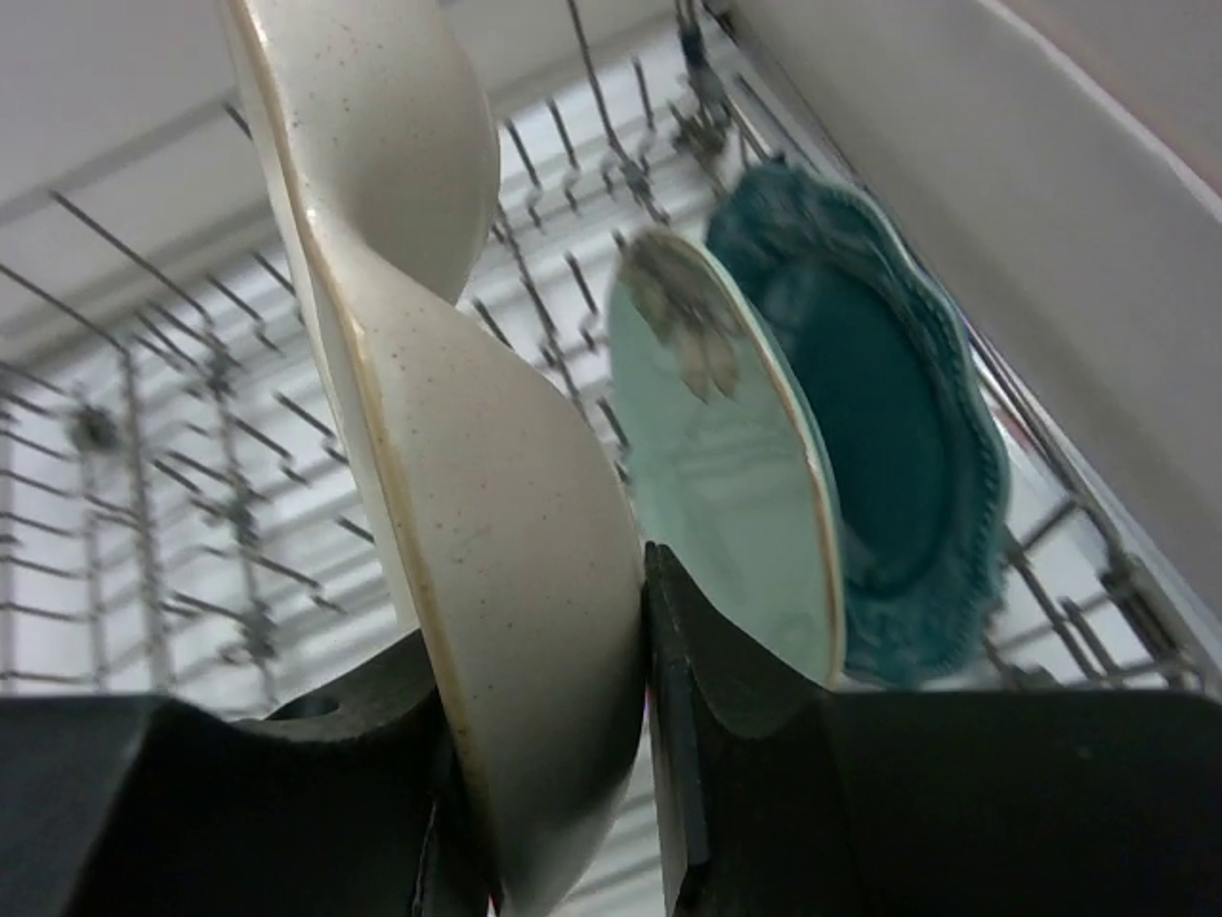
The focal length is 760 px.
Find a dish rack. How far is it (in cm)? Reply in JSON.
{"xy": [188, 543], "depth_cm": 47.4}
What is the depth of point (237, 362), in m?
0.51
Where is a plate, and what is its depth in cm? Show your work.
Position in the image: (867, 329)
Edges: (798, 171), (960, 666)
Apparent size = √((960 − 798)² + (666 − 171)²) = 521 px
Actual size ≈ 16.7 cm
Depth = focal length × actual size / apparent size = 760 × 16.7 / 521 = 24.4 cm
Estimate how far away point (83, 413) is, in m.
0.51
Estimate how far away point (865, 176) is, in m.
0.51
